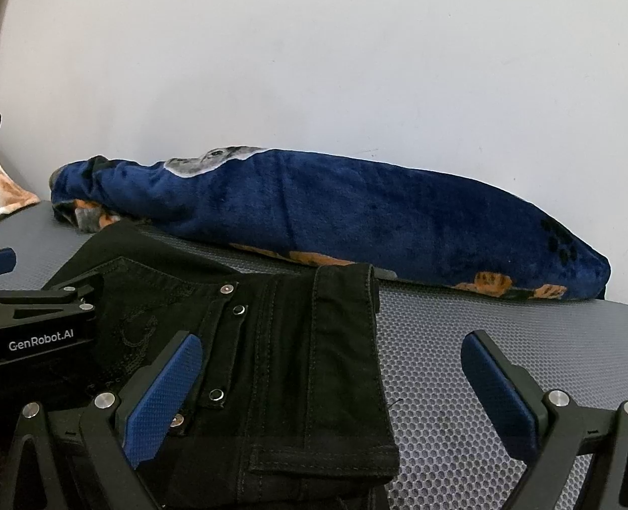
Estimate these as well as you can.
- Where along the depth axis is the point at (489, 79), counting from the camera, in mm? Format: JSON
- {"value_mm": 307}
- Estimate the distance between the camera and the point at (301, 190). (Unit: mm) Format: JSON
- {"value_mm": 294}
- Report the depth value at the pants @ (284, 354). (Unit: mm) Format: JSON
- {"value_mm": 168}
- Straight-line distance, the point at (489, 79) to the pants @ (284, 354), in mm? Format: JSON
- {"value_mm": 397}
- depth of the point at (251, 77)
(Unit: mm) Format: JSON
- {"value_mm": 354}
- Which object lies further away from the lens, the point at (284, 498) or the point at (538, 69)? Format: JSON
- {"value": "point at (538, 69)"}
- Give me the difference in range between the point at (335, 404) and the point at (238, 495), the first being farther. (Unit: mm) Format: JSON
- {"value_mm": 43}
